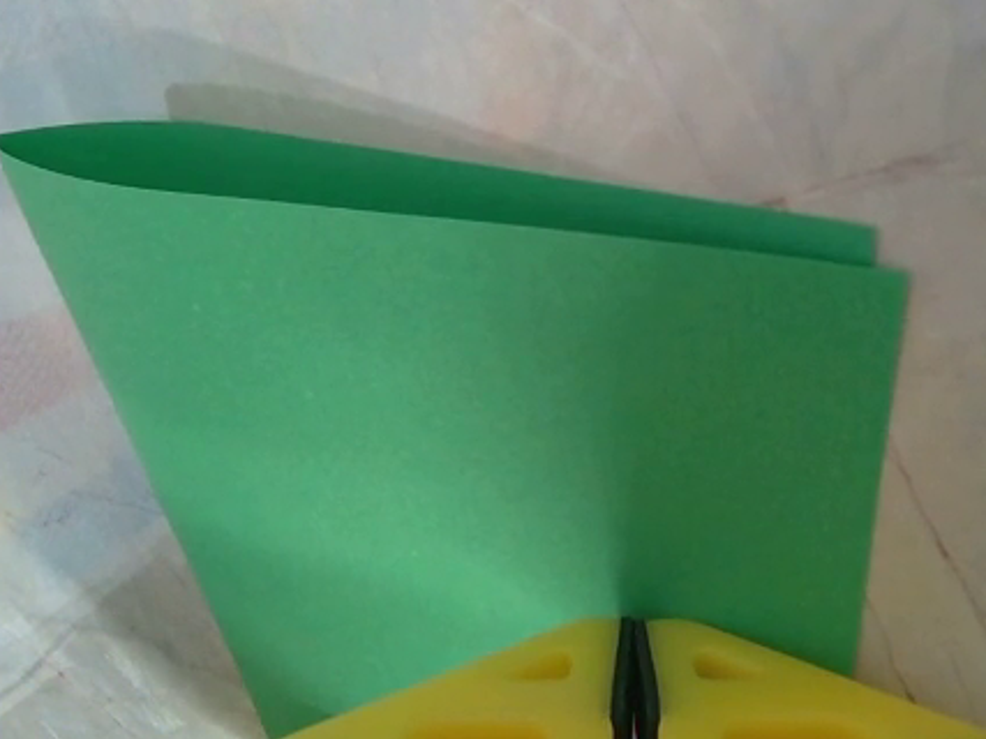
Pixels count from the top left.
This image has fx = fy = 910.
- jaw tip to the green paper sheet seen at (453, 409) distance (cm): 3
